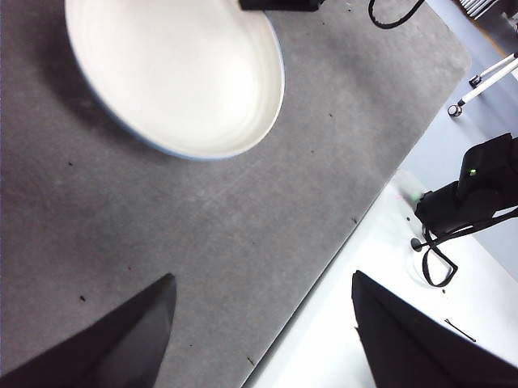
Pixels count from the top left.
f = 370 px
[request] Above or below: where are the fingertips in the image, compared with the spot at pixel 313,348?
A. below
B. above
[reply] B
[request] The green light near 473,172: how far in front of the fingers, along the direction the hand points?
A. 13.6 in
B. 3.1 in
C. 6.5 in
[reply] A
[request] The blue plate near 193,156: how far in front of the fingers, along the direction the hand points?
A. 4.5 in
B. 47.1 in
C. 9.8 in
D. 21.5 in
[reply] C
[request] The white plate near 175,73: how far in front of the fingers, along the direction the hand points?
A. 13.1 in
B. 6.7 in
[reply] A
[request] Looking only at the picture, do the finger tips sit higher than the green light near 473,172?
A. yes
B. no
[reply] B
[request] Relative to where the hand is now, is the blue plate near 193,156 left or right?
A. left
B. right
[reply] A
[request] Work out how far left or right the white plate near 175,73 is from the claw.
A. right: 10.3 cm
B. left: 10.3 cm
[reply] B
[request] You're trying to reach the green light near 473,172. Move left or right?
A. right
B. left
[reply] A
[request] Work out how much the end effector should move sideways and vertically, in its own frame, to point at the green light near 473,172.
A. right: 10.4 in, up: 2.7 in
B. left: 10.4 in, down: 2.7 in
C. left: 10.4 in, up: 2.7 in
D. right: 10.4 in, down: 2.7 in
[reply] D
